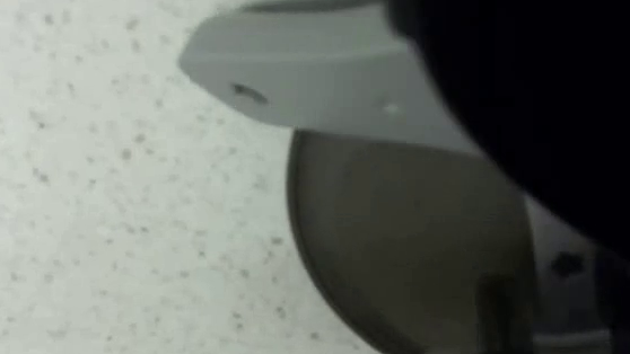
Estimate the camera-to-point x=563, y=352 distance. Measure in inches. I'd say 6.9 inches.
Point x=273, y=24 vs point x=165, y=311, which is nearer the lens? Going with point x=273, y=24.
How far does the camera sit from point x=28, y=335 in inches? 8.6 inches or so.
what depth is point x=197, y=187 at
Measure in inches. Point x=197, y=187 sits about 7.2 inches away.
